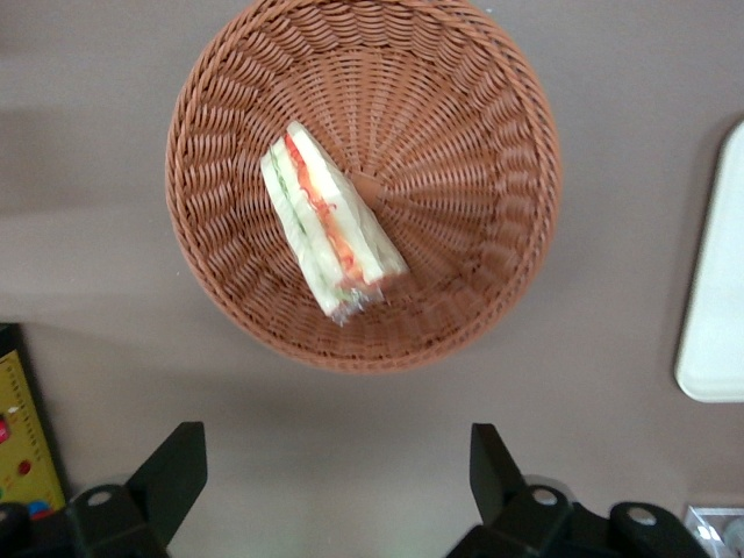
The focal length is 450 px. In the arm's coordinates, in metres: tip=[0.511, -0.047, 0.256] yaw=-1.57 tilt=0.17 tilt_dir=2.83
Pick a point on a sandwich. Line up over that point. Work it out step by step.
Sandwich: pixel (327, 224)
Where the gripper would land: (365, 302)
Offset right in the image ≈ -0.026 m
Offset up in the image ≈ 0.045 m
Image right, in the arm's axes = (cos(yaw), sin(yaw)) = (cos(-1.57), sin(-1.57)) = (0.001, -1.000)
Image up, in the arm's axes = (-sin(yaw), cos(yaw)) = (1.000, 0.001)
Move = offset right × image right + offset up × image up = -0.026 × (0.001, -1.000) + 0.045 × (1.000, 0.001) = (0.045, 0.026) m
Goal = tip + move = (0.511, -0.047) + (0.045, 0.026) = (0.556, -0.021) m
Length of the move = √(0.045² + 0.026²) = 0.052 m
Lined up before the move (within 0.02 m)? 0.052 ≥ 0.02, so no
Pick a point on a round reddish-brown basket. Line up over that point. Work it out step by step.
Round reddish-brown basket: pixel (471, 140)
Where the gripper would land: (365, 302)
Offset right in the image ≈ 0.078 m
Offset up in the image ≈ 0.097 m
Image right, in the arm's axes = (cos(yaw), sin(yaw)) = (cos(-1.57), sin(-1.57)) = (0.001, -1.000)
Image up, in the arm's axes = (-sin(yaw), cos(yaw)) = (1.000, 0.001)
Move = offset right × image right + offset up × image up = 0.078 × (0.001, -1.000) + 0.097 × (1.000, 0.001) = (0.097, -0.078) m
Goal = tip + move = (0.511, -0.047) + (0.097, -0.078) = (0.608, -0.125) m
Length of the move = √(0.097² + (-0.078)²) = 0.124 m
Lined up before the move (within 0.02 m)? 0.124 ≥ 0.02, so no
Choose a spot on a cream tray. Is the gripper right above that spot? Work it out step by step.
Cream tray: pixel (712, 302)
Where the gripper would land: (365, 302)
Offset right in the image ≈ 0.307 m
Offset up in the image ≈ -0.045 m
Image right, in the arm's axes = (cos(yaw), sin(yaw)) = (cos(-1.57), sin(-1.57)) = (0.001, -1.000)
Image up, in the arm's axes = (-sin(yaw), cos(yaw)) = (1.000, 0.001)
Move = offset right × image right + offset up × image up = 0.307 × (0.001, -1.000) + (-0.045) × (1.000, 0.001) = (-0.045, -0.307) m
Goal = tip + move = (0.511, -0.047) + (-0.045, -0.307) = (0.466, -0.354) m
Length of the move = √((-0.045)² + (-0.307)²) = 0.310 m
Lined up (within 0.02 m)? 0.310 ≥ 0.02, so no
